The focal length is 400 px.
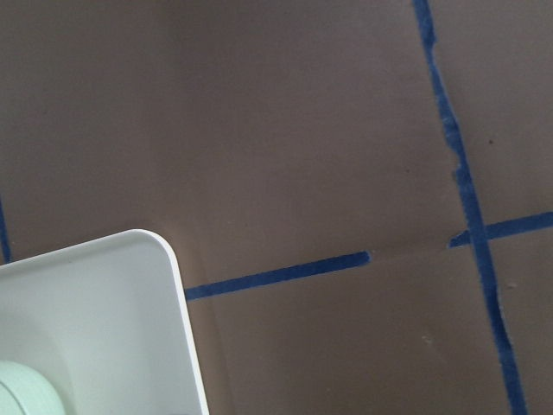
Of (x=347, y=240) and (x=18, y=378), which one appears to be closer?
(x=347, y=240)

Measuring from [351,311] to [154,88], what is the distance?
9.45 inches

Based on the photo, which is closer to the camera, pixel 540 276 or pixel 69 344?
pixel 540 276

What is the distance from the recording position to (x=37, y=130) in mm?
369

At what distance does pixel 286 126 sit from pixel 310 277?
11.6 cm

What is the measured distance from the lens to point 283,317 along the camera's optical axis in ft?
1.000

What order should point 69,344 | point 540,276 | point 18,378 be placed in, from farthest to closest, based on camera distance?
point 69,344 > point 18,378 > point 540,276

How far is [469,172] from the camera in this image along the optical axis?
10.64 inches

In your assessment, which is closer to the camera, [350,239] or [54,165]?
[350,239]

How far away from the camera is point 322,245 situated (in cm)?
29.7

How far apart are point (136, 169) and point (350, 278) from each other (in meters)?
0.198

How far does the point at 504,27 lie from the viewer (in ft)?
0.869

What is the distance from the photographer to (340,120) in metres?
0.294

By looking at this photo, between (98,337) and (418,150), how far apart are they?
11.96 inches

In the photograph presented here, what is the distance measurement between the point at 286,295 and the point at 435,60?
0.199m

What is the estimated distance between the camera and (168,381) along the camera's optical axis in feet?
1.078

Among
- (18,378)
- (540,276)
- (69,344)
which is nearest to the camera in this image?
(540,276)

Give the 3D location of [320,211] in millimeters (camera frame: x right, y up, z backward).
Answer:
(32, -4, -298)

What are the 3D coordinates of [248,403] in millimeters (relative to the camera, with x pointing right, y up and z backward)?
(-23, -154, -312)

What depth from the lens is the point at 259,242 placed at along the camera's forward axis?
12.22 inches

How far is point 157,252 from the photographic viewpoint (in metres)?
0.330

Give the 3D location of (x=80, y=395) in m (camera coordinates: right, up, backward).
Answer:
(-0.174, -0.167, -0.351)

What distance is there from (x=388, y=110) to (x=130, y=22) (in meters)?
0.231
